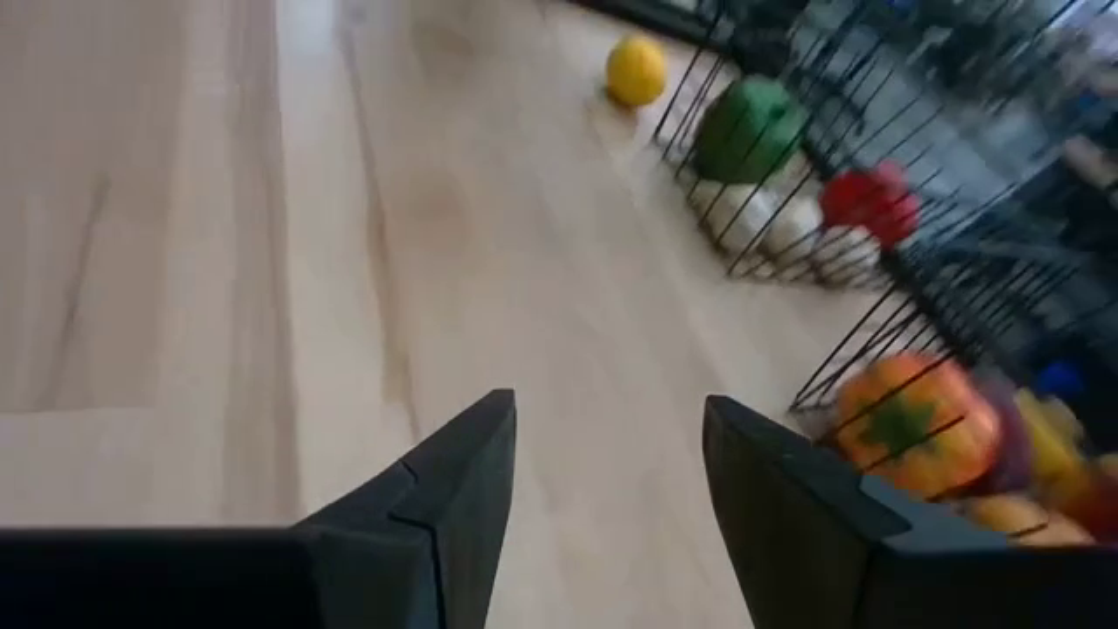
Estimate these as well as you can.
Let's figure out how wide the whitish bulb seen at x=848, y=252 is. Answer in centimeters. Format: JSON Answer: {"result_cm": 5}
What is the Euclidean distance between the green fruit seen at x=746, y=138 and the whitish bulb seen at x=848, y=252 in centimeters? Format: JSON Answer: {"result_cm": 12}
